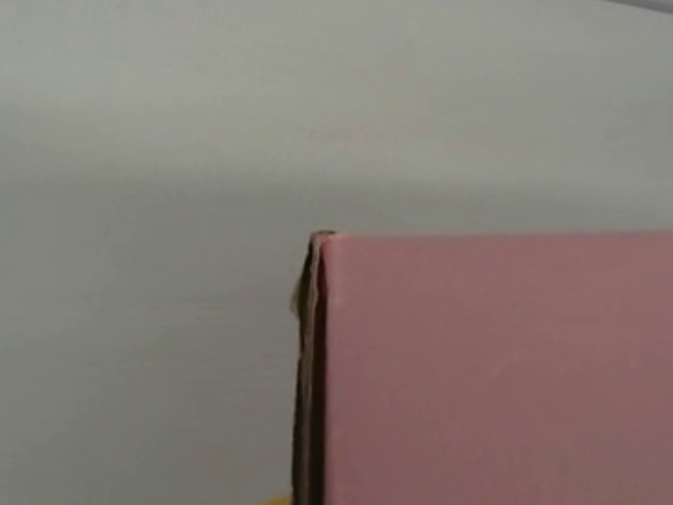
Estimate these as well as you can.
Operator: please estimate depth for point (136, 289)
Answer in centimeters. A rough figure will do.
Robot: Point (136, 289) sits 28 cm from the camera.
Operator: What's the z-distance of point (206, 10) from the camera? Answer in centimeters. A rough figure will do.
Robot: Along the camera's viewing axis, point (206, 10) is 39 cm out.
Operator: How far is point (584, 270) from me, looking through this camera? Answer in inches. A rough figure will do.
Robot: The distance between the lens and point (584, 270) is 3 in.
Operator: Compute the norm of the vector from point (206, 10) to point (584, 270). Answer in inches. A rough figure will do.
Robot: The distance separating point (206, 10) and point (584, 270) is roughly 14 in.
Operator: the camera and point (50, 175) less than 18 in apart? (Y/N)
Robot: Y.
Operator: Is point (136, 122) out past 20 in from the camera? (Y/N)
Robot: N.
